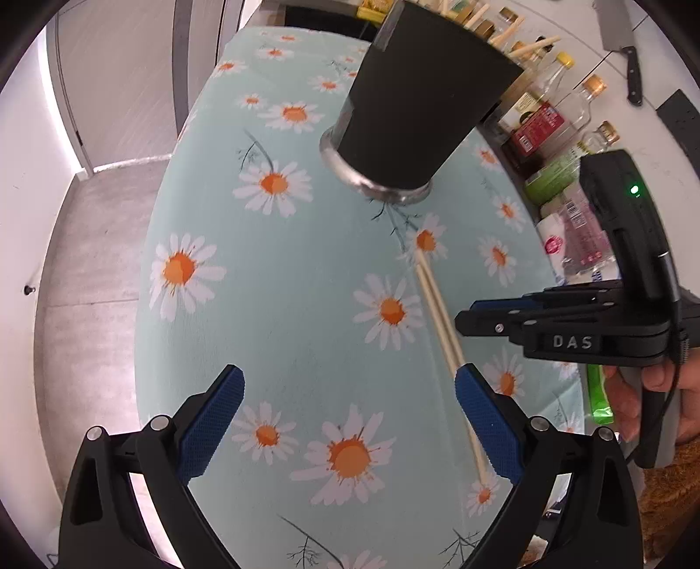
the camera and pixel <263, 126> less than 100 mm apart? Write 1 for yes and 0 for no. 0
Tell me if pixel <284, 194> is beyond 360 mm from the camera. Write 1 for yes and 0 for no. 0
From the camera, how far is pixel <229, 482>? approximately 116 mm
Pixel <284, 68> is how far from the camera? approximately 267 mm
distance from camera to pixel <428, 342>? approximately 192 mm
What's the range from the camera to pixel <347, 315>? approximately 178 mm
